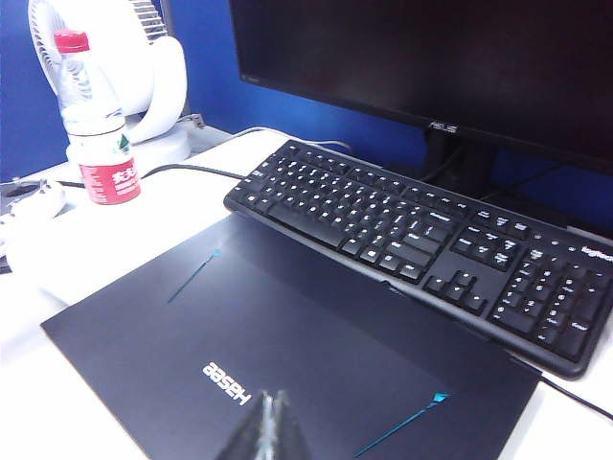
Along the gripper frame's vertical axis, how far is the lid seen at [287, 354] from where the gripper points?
down 19.0cm
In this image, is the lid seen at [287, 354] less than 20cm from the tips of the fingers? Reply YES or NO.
NO
